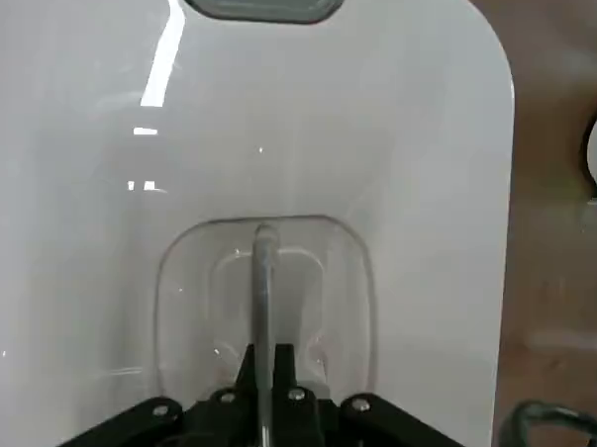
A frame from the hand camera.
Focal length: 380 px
* **the point at x=430, y=47 depth estimate:** 15 centimeters
* **d(the point at x=430, y=47, the point at x=413, y=383):** 14 centimeters
* **the point at x=27, y=362 distance from the point at x=249, y=37:** 15 centimeters
